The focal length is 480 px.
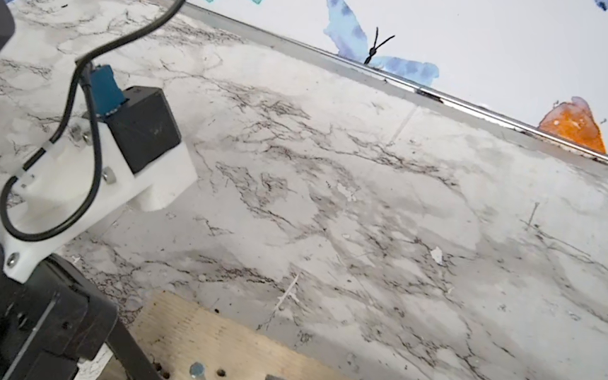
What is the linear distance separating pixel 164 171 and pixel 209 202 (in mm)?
172

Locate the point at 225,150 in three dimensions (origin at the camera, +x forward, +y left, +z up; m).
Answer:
(0.421, 0.072, 0.033)

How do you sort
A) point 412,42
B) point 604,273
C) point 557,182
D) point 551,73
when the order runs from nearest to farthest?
point 604,273 → point 557,182 → point 551,73 → point 412,42

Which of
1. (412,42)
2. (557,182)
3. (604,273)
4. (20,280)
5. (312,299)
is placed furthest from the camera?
(412,42)

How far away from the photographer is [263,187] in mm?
395

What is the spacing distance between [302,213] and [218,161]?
0.297ft

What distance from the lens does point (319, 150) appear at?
0.43 m

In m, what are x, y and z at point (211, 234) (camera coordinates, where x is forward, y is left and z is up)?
(0.361, 0.073, -0.032)

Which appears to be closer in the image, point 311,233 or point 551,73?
point 311,233

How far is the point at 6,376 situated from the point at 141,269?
0.19 meters

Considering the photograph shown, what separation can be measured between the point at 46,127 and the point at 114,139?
0.977ft

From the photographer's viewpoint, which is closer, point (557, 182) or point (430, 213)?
point (430, 213)

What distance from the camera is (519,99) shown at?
47.7 centimetres

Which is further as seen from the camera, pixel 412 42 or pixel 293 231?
pixel 412 42

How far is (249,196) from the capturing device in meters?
0.39

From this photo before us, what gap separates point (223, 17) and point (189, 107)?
0.18m

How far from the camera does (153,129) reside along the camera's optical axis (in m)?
0.20

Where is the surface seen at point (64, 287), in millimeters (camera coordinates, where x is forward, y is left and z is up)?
(169, 91, -34)

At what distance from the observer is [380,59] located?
0.53m

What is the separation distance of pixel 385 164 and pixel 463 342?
6.07 inches

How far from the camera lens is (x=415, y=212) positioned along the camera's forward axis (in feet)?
1.27

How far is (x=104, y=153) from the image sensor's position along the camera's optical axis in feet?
0.61

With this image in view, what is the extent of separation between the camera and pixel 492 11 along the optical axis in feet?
1.47
